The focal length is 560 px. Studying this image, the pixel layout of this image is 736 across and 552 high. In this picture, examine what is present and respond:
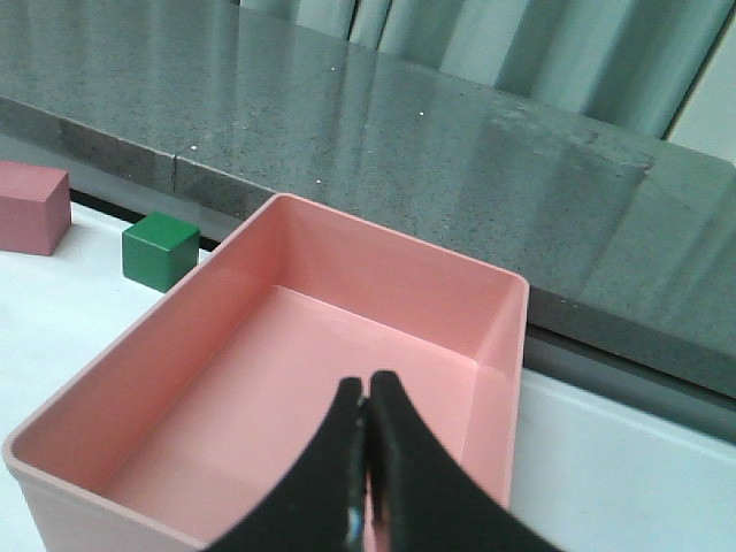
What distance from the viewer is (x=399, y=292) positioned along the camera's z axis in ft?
1.734

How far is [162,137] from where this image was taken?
1.860 ft

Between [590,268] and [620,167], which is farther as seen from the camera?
[620,167]

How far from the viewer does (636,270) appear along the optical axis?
0.573m

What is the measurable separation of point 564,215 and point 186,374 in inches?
17.47

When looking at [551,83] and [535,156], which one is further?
[551,83]

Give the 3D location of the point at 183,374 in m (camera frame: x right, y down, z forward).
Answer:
(-0.135, 0.083, 0.424)

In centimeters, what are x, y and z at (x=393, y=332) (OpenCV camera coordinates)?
(2.9, 6.8, 54.7)

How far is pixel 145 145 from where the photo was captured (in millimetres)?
545

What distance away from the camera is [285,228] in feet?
1.735

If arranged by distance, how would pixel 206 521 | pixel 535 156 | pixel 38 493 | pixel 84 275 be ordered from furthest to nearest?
pixel 535 156 > pixel 84 275 > pixel 206 521 > pixel 38 493

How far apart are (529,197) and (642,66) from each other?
0.527 m

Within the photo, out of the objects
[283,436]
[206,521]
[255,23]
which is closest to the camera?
[206,521]

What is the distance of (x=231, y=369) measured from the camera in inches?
18.10

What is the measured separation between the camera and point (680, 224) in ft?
2.324

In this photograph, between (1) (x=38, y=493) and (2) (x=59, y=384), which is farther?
(2) (x=59, y=384)

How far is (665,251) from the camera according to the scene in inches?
24.84

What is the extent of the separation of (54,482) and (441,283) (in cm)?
33.8

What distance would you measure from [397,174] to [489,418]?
31.1 centimetres

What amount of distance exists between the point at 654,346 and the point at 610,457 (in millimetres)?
103

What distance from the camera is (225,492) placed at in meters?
0.373

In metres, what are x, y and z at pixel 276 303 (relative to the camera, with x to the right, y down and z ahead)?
(-0.084, 0.039, 0.543)

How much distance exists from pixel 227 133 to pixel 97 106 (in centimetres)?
13.2
